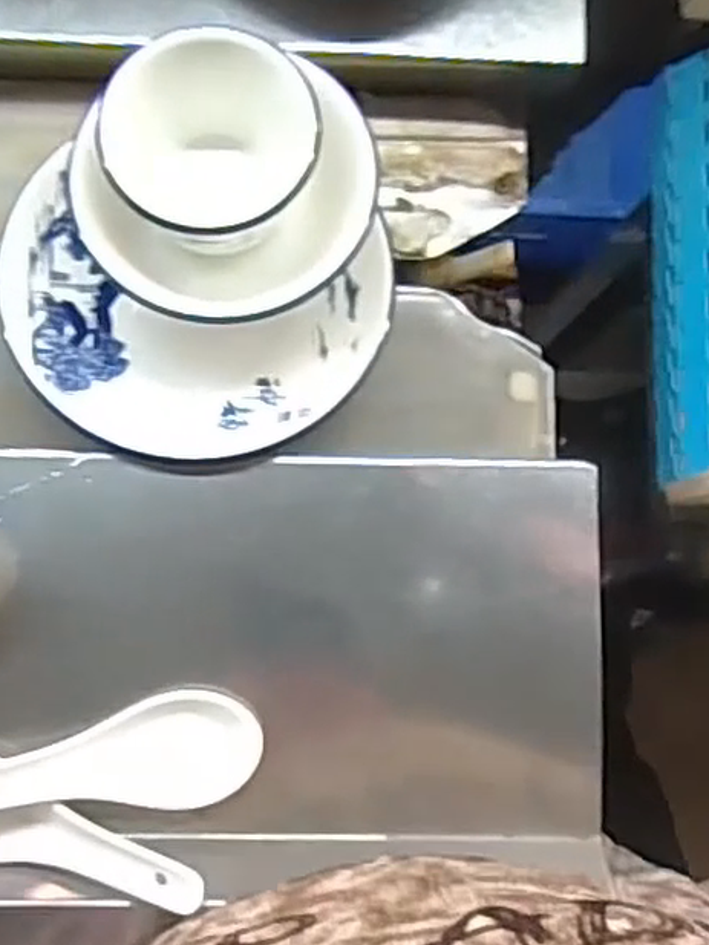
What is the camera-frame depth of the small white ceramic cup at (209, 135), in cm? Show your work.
Edges: (96, 134), (321, 134)
Physical size across the view: about 8.7 cm
Size in the image = 321 - 96 = 225 px
Focal length: about 1000 px
Depth = focal length * physical size / size in the image = 1000 * 8.7 / 225 = 38.7 cm
